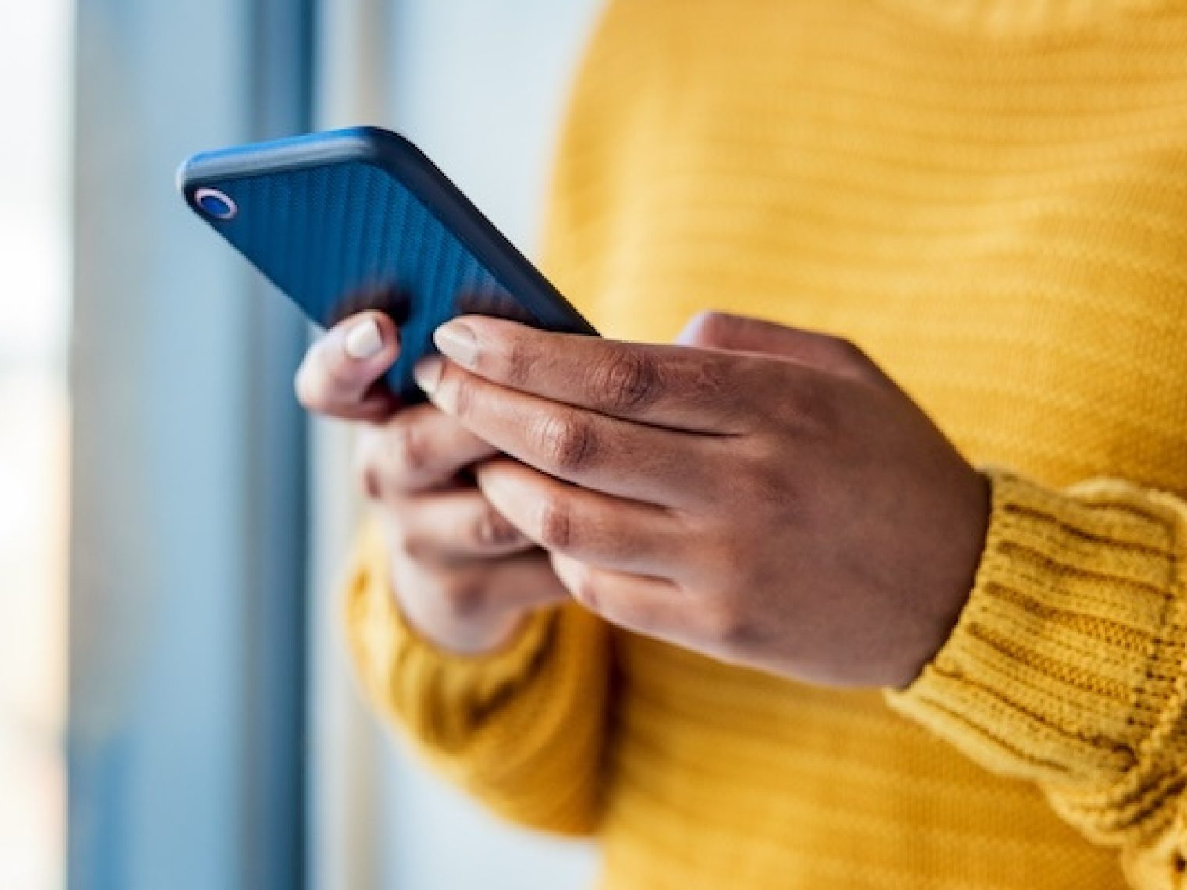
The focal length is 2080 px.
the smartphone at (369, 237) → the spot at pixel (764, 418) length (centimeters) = 11.2
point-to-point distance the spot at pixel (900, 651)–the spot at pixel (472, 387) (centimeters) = 13.3
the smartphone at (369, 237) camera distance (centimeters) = 53.6
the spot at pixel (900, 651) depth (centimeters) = 55.0
